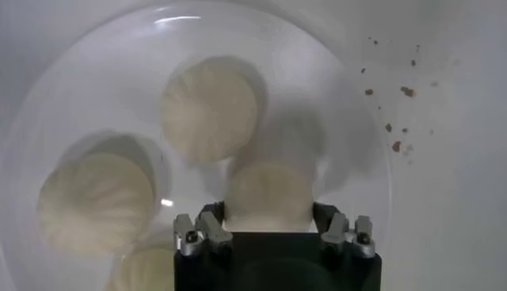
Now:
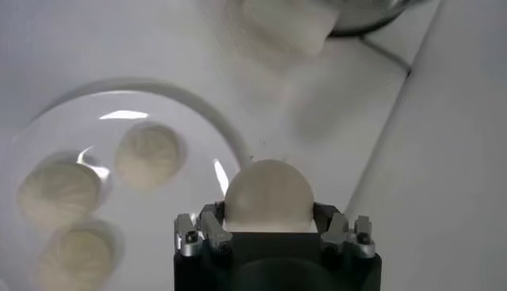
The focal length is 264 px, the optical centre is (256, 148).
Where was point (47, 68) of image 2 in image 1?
[30, 22]
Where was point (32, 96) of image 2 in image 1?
[25, 70]
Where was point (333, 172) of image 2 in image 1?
[493, 68]
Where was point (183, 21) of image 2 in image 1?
out of view
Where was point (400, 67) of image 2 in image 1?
out of view
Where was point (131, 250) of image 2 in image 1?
hidden
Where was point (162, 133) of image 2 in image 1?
[220, 70]
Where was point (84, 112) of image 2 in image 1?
[97, 67]
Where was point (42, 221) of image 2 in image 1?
[87, 246]
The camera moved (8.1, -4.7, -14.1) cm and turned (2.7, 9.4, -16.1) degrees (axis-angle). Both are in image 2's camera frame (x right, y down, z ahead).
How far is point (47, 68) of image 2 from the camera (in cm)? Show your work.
In image 1: (30, 22)
Lens distortion: small
With the camera's turn undone = (30, 22) rotated by (-2.7, -9.4, 16.1) degrees = (3, -53)
Parallax in y = -53 - 68 = -121 px
Pixels from centre = -53 - 148 = -201 px
Depth = (focal length * move down - pixels from centre * move ahead) / parallax = (264 * (-4.7) - (-201) * (-14.1)) / (-121) = (-1240.8 - 2834.1) / (-121) = -4074.9 / (-121) = 33.7 cm
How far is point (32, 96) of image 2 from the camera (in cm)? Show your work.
In image 1: (25, 70)
Lens distortion: small
With the camera's turn undone = (25, 70) rotated by (-2.7, -9.4, 16.1) degrees = (-22, -5)
Parallax in y = -5 - 96 = -101 px
Pixels from centre = -5 - 148 = -153 px
Depth = (focal length * move down - pixels from centre * move ahead) / parallax = (264 * (-4.7) - (-153) * (-14.1)) / (-101) = (-1240.8 - 2157.3) / (-101) = -3398.1 / (-101) = 33.6 cm
